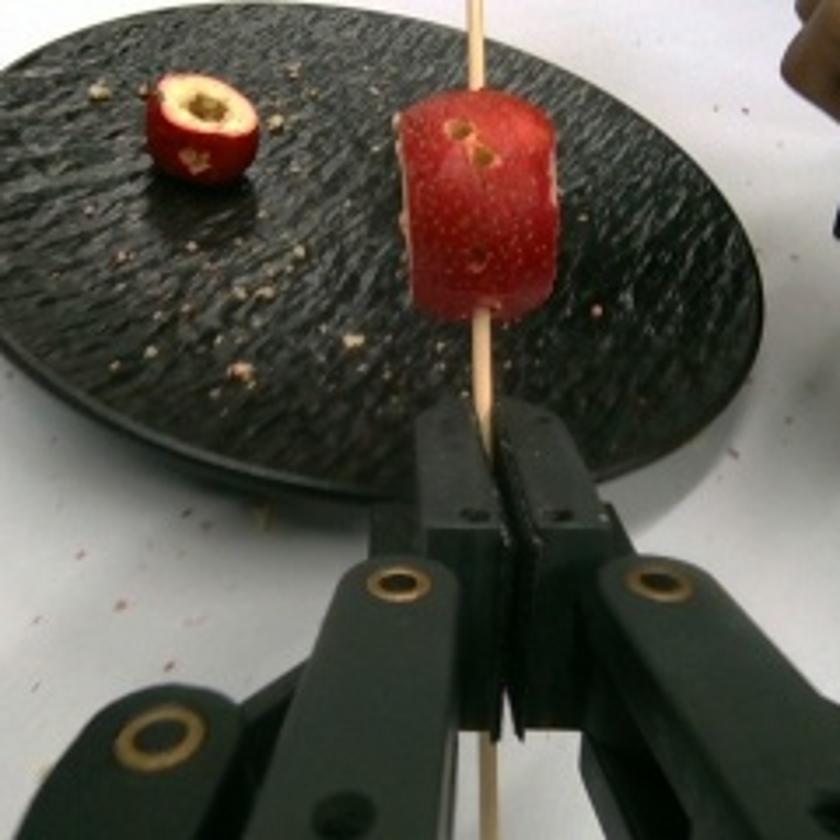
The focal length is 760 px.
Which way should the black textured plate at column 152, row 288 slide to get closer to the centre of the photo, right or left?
right
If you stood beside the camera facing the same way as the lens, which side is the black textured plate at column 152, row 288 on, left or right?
left
